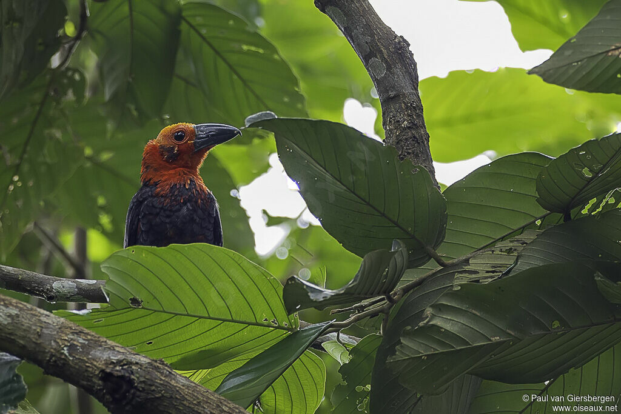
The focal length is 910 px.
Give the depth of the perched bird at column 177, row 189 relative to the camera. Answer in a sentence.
I'd estimate 71.2 centimeters.
